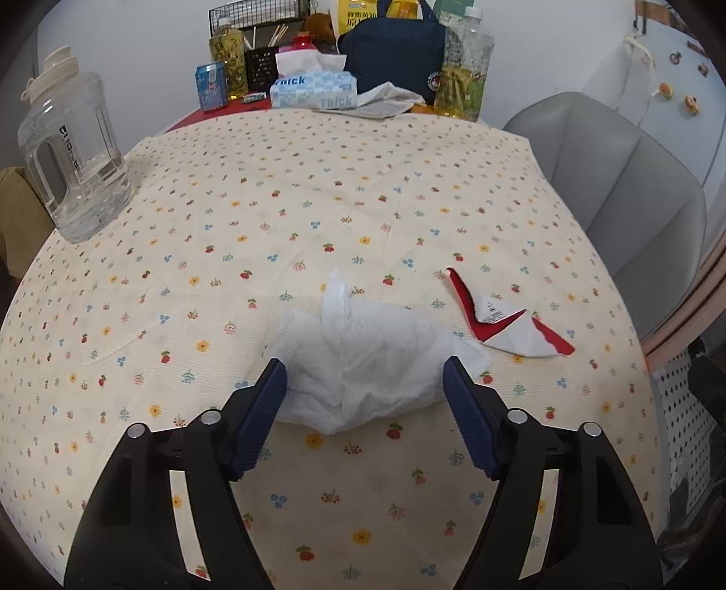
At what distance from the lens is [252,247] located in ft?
0.599

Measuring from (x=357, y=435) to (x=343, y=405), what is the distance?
20 millimetres

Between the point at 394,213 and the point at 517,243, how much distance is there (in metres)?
0.105

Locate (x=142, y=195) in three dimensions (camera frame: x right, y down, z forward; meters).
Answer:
(-0.250, -0.108, 0.231)

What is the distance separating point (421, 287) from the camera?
168mm

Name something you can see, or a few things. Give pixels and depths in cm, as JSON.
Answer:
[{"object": "crumpled white tissue", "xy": [363, 363], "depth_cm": 11.8}, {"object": "bench", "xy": [318, 204], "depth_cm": 21.1}, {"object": "torn red-and-white wrapper", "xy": [504, 327], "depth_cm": 14.1}]

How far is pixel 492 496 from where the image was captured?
9.4cm

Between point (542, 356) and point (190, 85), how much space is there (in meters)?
1.117

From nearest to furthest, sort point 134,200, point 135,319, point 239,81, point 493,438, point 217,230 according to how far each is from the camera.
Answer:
1. point 493,438
2. point 135,319
3. point 217,230
4. point 134,200
5. point 239,81

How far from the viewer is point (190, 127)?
1.177 feet

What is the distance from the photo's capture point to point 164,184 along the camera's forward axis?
0.241 meters

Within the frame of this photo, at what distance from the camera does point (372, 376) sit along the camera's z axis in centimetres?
11.7

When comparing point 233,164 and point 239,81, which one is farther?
point 239,81

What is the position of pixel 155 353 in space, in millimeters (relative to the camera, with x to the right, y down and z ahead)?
(-121, 37, 127)

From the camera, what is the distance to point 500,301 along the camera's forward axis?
0.162 meters

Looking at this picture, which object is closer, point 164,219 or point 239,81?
point 164,219

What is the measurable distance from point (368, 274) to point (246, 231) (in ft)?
0.325

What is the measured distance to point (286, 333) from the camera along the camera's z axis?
12.9 cm
